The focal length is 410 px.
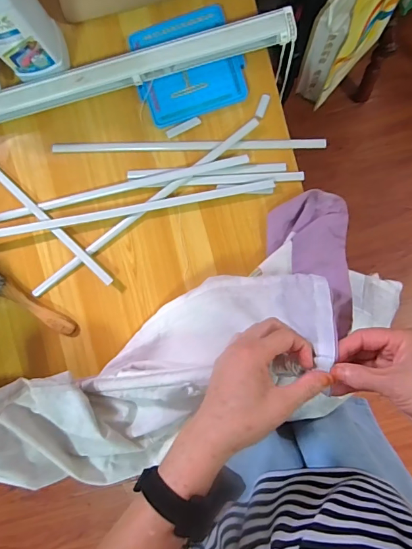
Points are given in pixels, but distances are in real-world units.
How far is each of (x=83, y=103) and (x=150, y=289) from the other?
1.015 feet

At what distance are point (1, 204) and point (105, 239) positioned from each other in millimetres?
175

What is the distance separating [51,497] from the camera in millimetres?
1393

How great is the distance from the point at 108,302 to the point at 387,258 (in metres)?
0.97

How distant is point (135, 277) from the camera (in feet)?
2.08

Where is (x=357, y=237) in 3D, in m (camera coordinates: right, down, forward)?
(0.477, -0.117, 1.298)

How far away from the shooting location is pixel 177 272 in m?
0.63

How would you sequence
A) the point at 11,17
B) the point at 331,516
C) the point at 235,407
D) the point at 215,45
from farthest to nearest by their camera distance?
the point at 215,45 → the point at 11,17 → the point at 331,516 → the point at 235,407

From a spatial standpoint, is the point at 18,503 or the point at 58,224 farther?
the point at 18,503

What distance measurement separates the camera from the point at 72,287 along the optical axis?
64.1 centimetres

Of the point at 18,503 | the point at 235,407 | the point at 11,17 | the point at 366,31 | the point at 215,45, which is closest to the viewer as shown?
the point at 235,407

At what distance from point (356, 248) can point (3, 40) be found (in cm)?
108.4

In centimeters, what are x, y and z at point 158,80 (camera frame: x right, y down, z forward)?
(-7.1, -28.9, 61.7)

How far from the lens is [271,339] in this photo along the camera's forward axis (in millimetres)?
388

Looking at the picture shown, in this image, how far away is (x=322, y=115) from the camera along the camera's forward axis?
133.3 centimetres

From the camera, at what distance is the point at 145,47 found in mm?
611

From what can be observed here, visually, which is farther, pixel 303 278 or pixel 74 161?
pixel 74 161

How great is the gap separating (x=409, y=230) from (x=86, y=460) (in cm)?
112.5

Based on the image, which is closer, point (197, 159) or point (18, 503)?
point (197, 159)

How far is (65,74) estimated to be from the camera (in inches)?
23.60

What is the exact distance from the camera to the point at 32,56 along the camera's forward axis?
1.865 feet

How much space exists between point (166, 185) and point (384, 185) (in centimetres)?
88.8

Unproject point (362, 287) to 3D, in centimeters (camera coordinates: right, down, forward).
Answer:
(24.5, 2.1, 64.7)
